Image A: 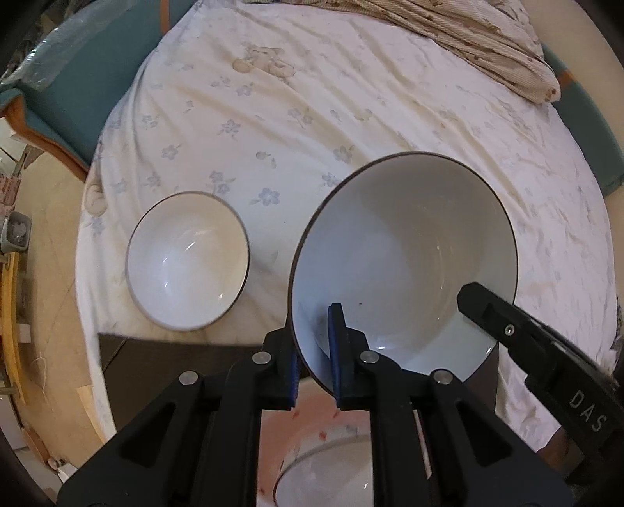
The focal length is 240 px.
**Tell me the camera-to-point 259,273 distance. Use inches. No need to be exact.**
About 9 in from the camera.

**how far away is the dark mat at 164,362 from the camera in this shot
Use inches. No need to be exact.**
Looks like 7 in.

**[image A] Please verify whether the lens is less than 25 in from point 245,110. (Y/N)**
Y.

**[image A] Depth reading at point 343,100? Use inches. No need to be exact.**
It's roughly 11 in from the lens.

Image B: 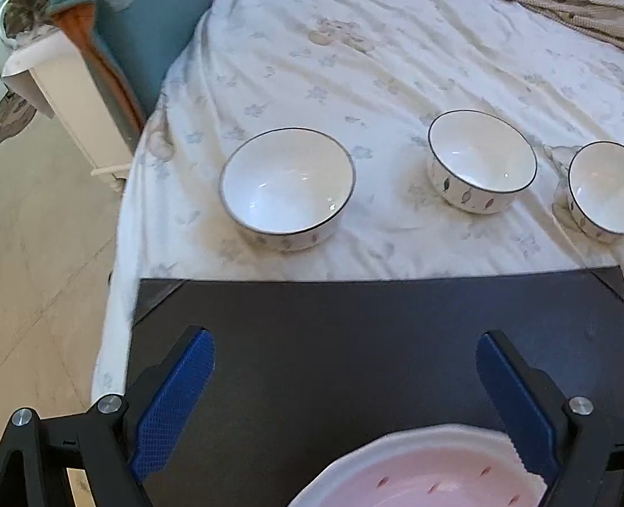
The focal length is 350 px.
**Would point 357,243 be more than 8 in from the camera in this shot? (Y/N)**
Y.

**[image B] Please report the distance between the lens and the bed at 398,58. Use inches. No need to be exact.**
That's 17 in.

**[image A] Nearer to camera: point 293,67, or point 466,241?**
I'd say point 466,241.

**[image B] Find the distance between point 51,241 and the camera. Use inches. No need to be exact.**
Roughly 37 in.

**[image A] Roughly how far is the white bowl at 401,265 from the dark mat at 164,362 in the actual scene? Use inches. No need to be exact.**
Straight line: 9 in.

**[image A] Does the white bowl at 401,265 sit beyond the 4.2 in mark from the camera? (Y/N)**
Y.

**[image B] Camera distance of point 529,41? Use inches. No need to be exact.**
That's 18 in.

